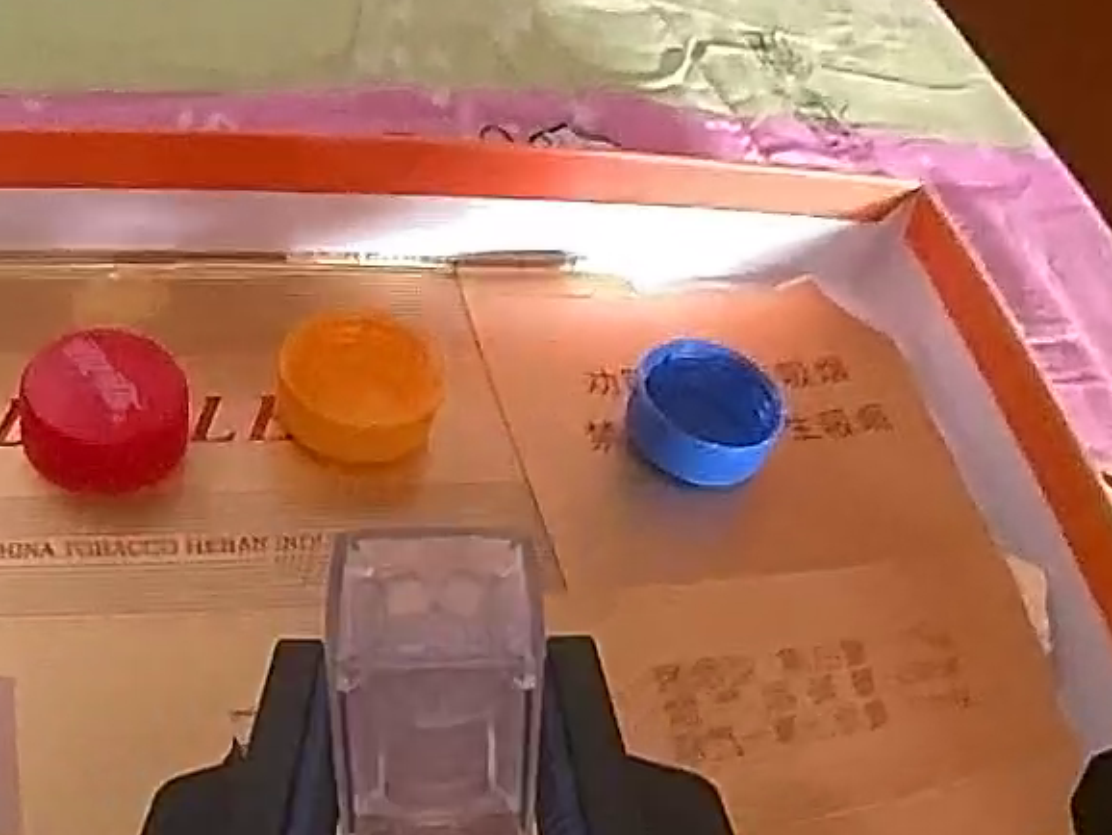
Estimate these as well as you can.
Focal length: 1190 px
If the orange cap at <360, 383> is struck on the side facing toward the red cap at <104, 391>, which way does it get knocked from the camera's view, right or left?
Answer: right
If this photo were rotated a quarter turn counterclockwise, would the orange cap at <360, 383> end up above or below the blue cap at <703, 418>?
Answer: below
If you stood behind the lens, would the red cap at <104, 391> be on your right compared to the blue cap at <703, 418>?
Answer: no
